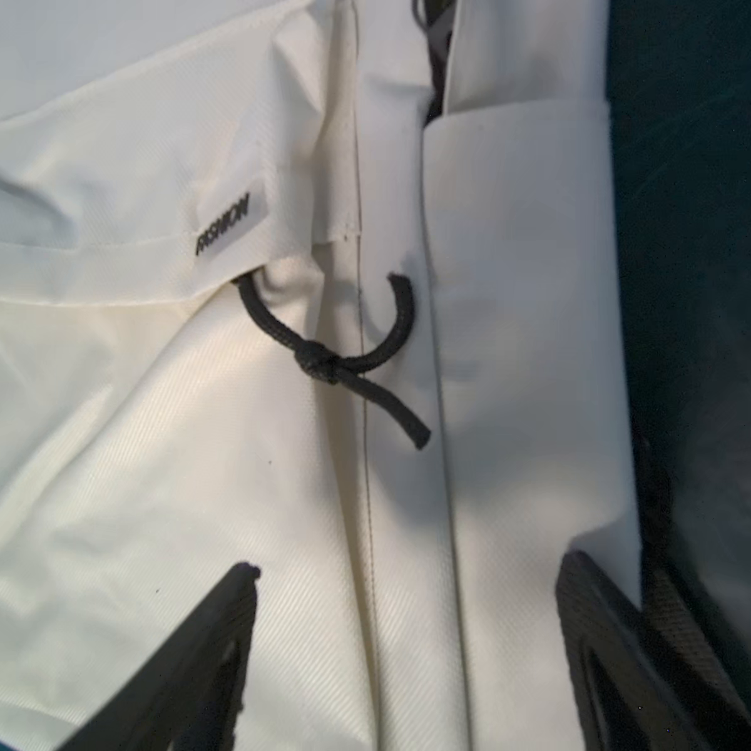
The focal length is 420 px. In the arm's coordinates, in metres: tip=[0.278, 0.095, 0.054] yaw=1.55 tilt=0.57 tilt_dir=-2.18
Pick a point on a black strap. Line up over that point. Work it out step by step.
Black strap: at (335, 368)
Where the gripper would land: (439, 572)
Error right in the picture: about -0.028 m
Error up in the picture: about 0.047 m
Picture right, in the arm's axes = (cos(yaw), sin(yaw)) = (cos(1.55), sin(1.55)) = (0.021, 1.000)
Picture up, in the arm's axes = (-sin(yaw), cos(yaw)) = (-1.000, 0.021)
Move = error right * picture right + error up * picture up = -0.028 * (0.021, 1.000) + 0.047 * (-1.000, 0.021) = (-0.048, -0.027) m
Goal = tip + move = (0.278, 0.095) + (-0.048, -0.027) = (0.230, 0.068) m
Length of the move = sqrt((-0.048)^2 + (-0.027)^2) = 0.055 m
Lined up to begin with (within 0.02 m)? 0.055 >= 0.02, so no
